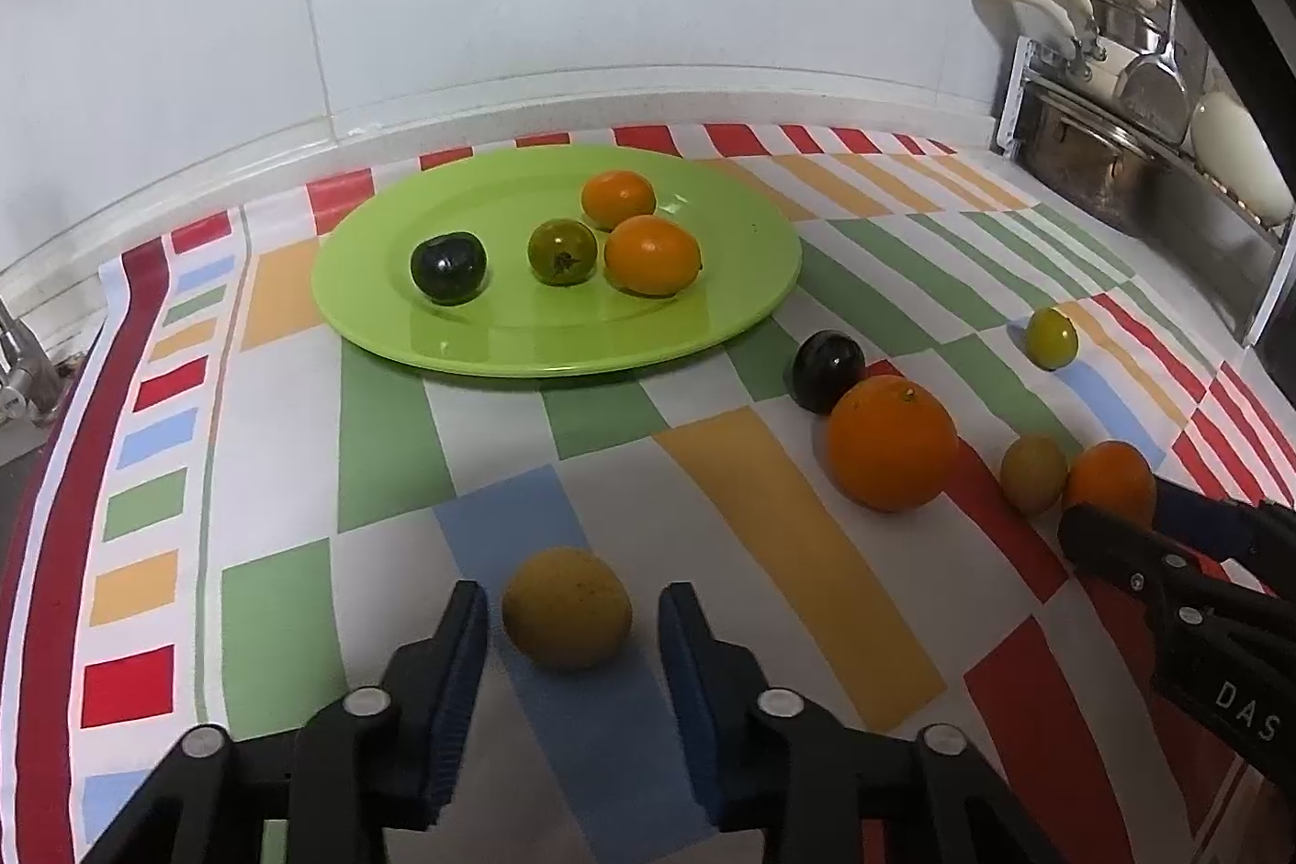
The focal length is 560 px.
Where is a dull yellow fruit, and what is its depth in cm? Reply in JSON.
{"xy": [566, 608], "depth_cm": 11.2}
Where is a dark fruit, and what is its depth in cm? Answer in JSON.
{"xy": [446, 270], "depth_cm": 20.5}
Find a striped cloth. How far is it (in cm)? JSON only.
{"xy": [394, 436], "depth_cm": 17.8}
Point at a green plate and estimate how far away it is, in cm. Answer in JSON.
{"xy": [394, 327], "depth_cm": 19.1}
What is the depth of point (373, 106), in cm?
29.1
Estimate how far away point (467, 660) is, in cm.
9.7
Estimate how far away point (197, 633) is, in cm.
13.0
